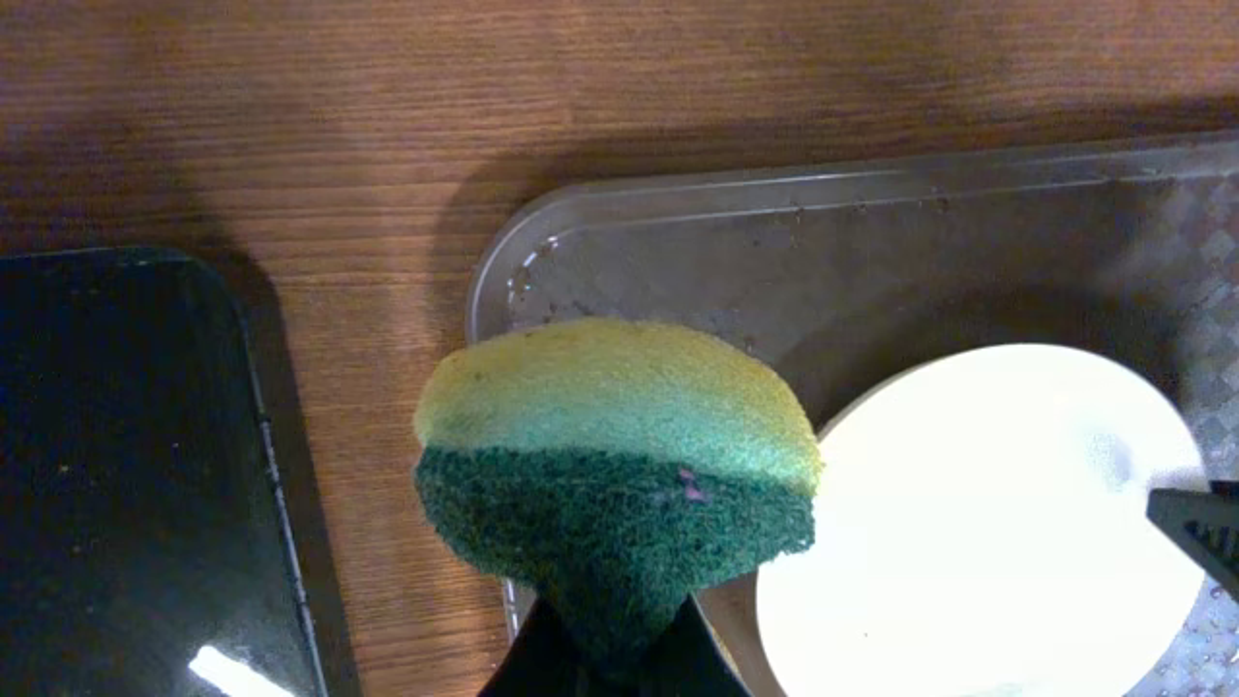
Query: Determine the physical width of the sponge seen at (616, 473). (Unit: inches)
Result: 1.8 inches
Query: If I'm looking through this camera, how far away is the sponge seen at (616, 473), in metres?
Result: 0.074 metres
